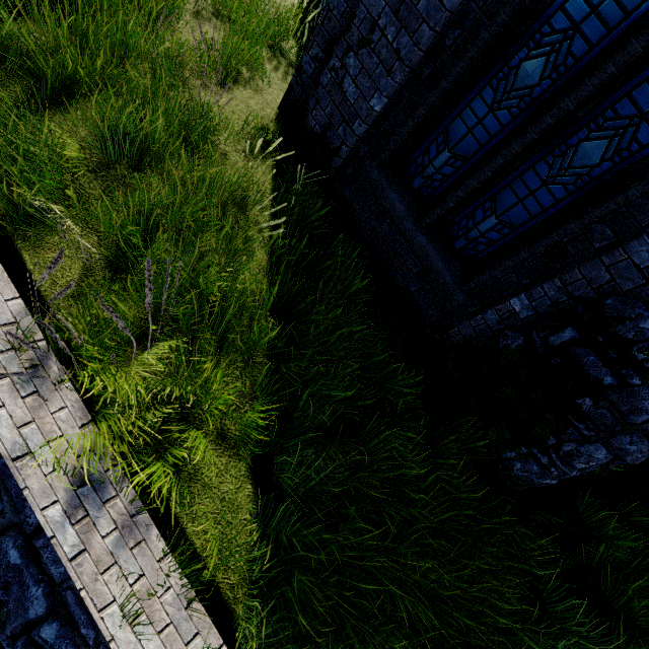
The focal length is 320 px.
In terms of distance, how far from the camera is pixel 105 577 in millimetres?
2154

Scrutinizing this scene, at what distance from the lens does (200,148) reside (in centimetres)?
379

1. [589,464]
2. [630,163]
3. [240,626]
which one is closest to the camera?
[240,626]

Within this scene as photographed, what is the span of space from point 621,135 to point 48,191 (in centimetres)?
529

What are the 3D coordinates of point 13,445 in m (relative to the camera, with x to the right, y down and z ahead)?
(-2.08, 0.81, 2.17)

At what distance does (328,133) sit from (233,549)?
501 centimetres

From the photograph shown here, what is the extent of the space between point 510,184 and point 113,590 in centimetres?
511

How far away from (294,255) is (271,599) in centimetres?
350

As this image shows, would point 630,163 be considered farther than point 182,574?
Yes

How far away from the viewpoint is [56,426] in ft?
7.64

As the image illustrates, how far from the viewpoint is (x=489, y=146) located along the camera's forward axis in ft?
12.1

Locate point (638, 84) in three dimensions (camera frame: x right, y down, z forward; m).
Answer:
(2.74, -2.09, 2.83)

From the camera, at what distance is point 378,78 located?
3883mm

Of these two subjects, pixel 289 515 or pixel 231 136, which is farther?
pixel 231 136

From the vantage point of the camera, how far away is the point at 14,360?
235 cm

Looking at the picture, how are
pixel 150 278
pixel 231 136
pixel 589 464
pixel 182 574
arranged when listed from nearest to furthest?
pixel 150 278 < pixel 182 574 < pixel 589 464 < pixel 231 136

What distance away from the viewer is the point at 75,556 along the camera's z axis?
6.95ft

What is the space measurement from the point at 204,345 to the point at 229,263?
2.86 feet

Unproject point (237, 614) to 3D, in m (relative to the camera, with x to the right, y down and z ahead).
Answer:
(-0.65, 2.17, 2.43)

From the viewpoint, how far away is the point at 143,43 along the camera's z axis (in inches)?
158

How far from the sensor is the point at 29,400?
7.57 feet

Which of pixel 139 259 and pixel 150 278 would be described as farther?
pixel 139 259

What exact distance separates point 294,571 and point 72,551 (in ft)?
5.14
